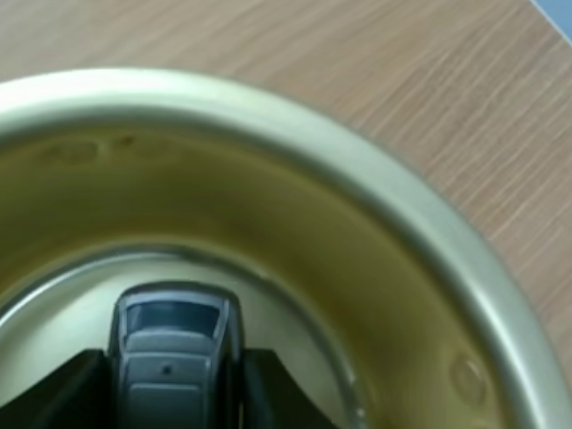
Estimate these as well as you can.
[request] Which has the larger distance to the camera, the small grey toy car at [173, 336] or point [445, 99]?
A: the small grey toy car at [173, 336]
B: point [445, 99]
[reply] B
[request] What's farther from the viewpoint: point [481, 409] or point [65, 385]?
A: point [65, 385]
B: point [481, 409]
[reply] B
[request] I'd like to know which is nearer the camera: point [384, 143] or point [491, 394].
A: point [384, 143]
B: point [491, 394]
[reply] B
[request] depth of point [400, 205]
A: 0.06m
B: 0.11m
C: 0.21m
[reply] B
[request] Quick one: depth of point [336, 182]?
A: 0.11m
B: 0.06m
C: 0.03m
[reply] A
[request] Estimate how far point [65, 385] lies from the small grey toy car at [173, 336] in the physical scene. Measure in metres.
[reply] 0.02m.
[request] Point [336, 182] and point [481, 409]: distance?
A: 0.05m
B: 0.08m
[reply] A
